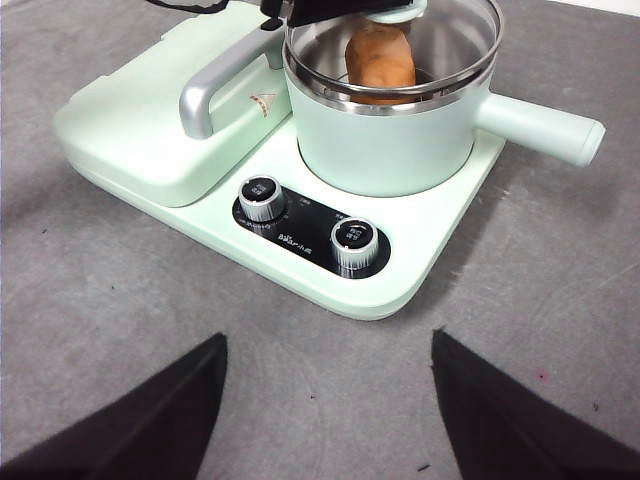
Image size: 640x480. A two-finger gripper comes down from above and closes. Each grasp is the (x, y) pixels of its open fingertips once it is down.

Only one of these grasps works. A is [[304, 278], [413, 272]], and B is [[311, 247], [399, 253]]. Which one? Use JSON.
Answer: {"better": "B", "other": "slips"}

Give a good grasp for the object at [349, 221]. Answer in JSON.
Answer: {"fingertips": [[318, 248], [392, 247]]}

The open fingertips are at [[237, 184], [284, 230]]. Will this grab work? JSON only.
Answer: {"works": true}

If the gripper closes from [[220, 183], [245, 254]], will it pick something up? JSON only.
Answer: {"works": false, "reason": "slips"}

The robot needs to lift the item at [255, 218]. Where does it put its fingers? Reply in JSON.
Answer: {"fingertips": [[246, 172], [285, 239]]}

